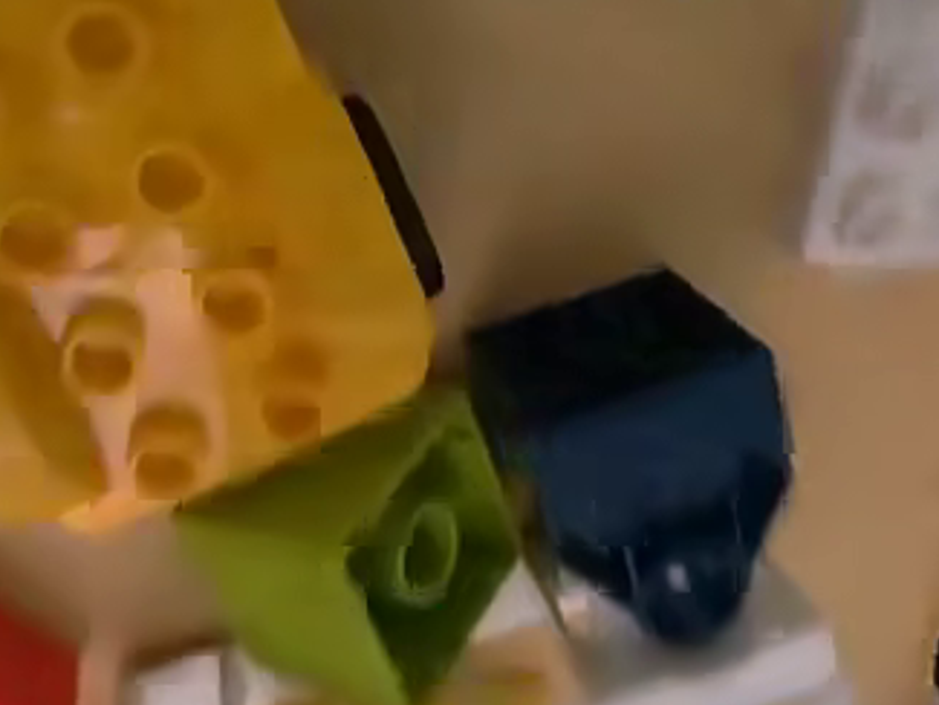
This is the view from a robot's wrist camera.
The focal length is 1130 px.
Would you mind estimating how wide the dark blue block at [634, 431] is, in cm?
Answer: 3.5 cm
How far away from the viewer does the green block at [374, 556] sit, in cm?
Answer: 14.7 cm
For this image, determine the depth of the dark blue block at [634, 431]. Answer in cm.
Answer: 14.0 cm
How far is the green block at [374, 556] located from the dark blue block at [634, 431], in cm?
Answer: 3.7 cm
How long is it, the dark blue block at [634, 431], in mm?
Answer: 50 mm
